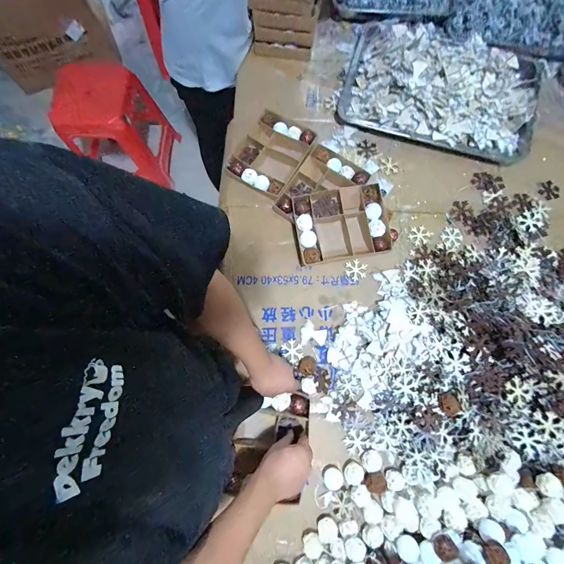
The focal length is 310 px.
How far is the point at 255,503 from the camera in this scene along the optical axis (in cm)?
48.6

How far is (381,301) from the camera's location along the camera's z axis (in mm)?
735

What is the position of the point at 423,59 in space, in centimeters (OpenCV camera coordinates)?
(35.0, -54.8, 76.9)

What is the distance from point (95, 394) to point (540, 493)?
817mm

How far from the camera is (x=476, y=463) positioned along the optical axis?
2.089 feet

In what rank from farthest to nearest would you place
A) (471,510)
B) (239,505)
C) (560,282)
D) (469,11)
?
1. (469,11)
2. (560,282)
3. (471,510)
4. (239,505)

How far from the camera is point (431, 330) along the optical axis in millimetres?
705

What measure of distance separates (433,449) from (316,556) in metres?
0.31

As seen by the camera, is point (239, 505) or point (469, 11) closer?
point (239, 505)

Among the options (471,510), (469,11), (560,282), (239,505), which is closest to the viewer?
(239,505)

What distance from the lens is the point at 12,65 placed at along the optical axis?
1.72 metres

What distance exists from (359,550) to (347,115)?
98.8cm

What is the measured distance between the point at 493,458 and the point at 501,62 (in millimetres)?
954

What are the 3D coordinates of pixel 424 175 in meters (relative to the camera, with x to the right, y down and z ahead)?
(0.368, -0.276, 0.803)

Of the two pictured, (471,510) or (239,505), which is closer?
(239,505)

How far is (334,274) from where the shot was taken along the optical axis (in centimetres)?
76.9

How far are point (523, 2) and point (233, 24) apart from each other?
75.7 cm

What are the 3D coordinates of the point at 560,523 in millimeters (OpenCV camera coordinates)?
(521, 451, 583)

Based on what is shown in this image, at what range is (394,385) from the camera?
0.67 meters

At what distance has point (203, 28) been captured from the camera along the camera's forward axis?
0.83 meters

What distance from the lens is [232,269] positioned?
78.7 centimetres

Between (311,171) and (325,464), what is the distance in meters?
0.69

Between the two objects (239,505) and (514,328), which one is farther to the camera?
(514,328)
